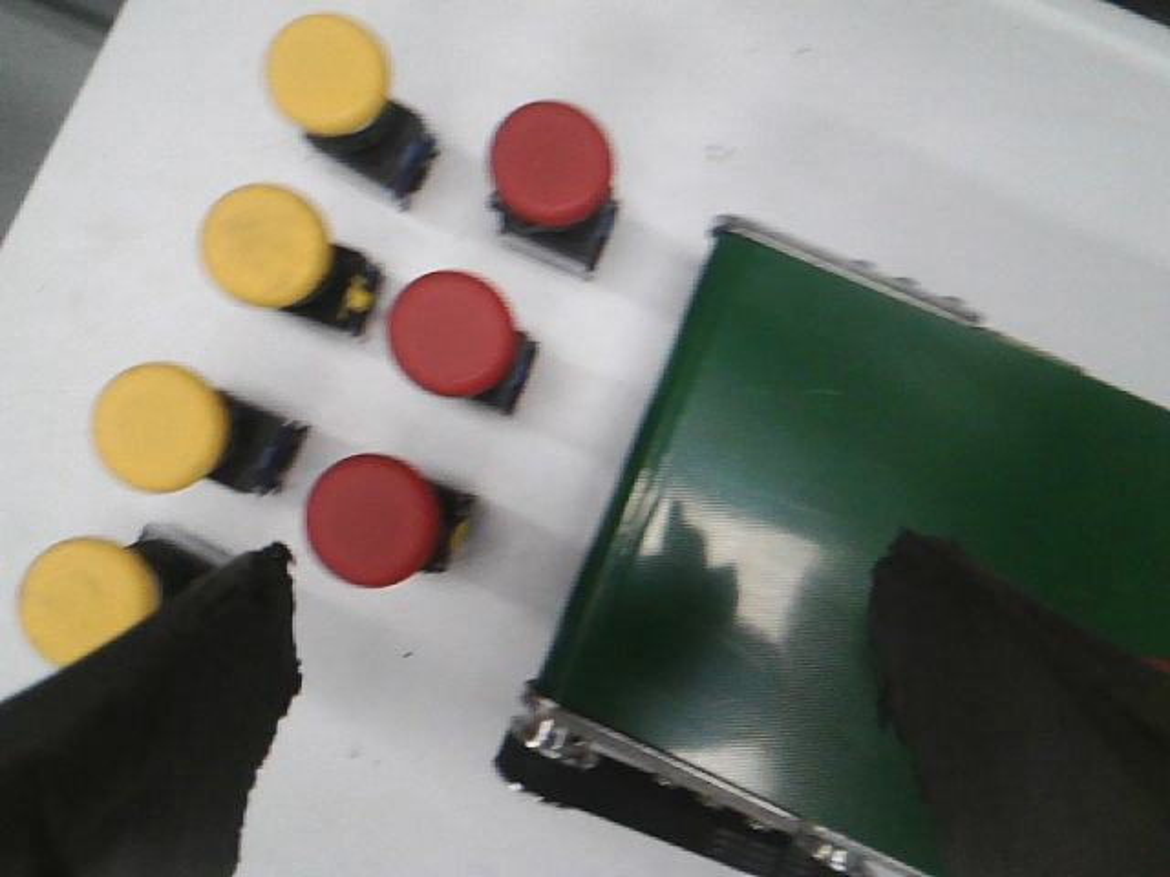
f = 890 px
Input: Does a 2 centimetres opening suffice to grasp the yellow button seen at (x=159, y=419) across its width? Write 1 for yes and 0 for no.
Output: 0
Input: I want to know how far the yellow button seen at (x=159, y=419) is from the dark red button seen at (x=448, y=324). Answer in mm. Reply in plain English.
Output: The distance of the yellow button seen at (x=159, y=419) from the dark red button seen at (x=448, y=324) is about 86 millimetres.
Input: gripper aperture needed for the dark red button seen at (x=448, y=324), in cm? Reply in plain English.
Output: From the image, the width of the dark red button seen at (x=448, y=324) is estimated at 3.4 centimetres.
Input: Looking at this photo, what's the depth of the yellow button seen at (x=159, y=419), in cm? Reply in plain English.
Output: In camera coordinates, the yellow button seen at (x=159, y=419) has a depth of 25.5 centimetres.
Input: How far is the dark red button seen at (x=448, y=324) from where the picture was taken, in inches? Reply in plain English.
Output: The camera sees the dark red button seen at (x=448, y=324) at a depth of 10.1 inches.
